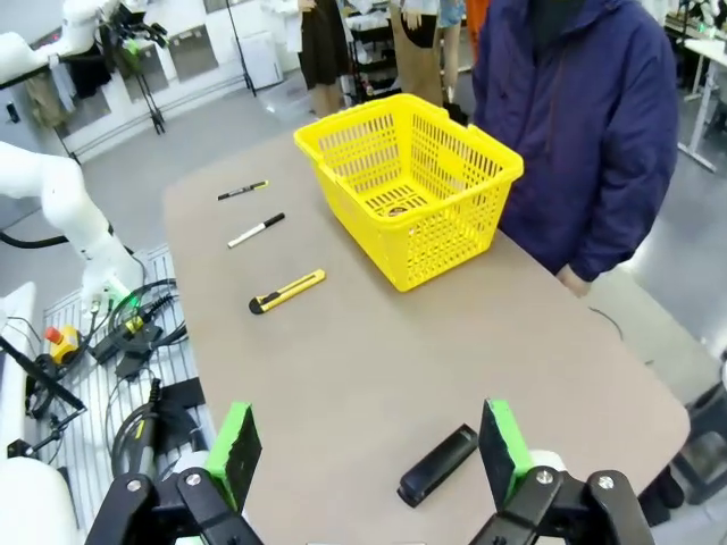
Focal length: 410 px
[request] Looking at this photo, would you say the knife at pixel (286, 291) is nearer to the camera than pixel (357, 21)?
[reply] yes
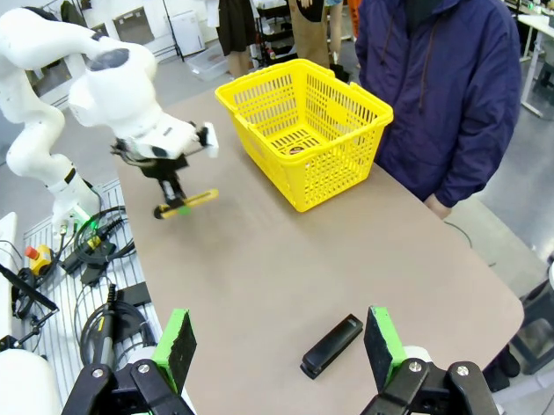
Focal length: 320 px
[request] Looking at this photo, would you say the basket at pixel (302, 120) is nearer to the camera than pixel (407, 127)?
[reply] no
